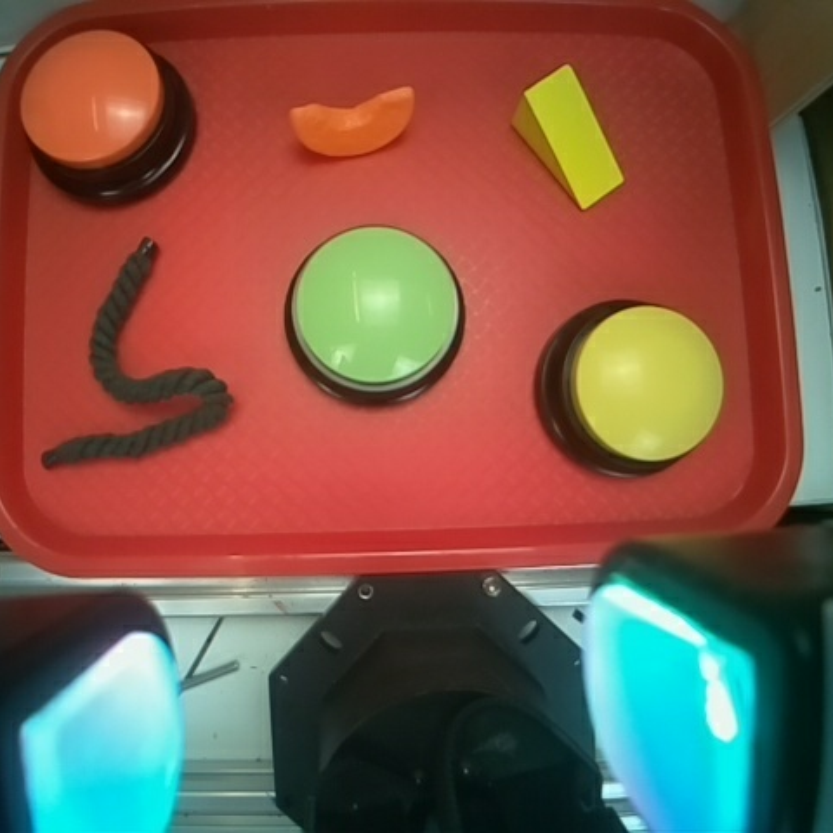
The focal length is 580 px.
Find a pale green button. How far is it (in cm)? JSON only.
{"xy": [375, 311], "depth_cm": 27.3}
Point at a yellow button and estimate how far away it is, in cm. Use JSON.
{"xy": [644, 384], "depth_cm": 26.7}
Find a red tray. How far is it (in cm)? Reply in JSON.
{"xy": [382, 523], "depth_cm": 29.5}
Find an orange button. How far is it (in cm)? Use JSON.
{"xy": [94, 98], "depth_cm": 26.6}
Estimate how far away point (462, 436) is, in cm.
29.9
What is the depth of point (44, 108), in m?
0.267
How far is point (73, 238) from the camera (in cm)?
30.0
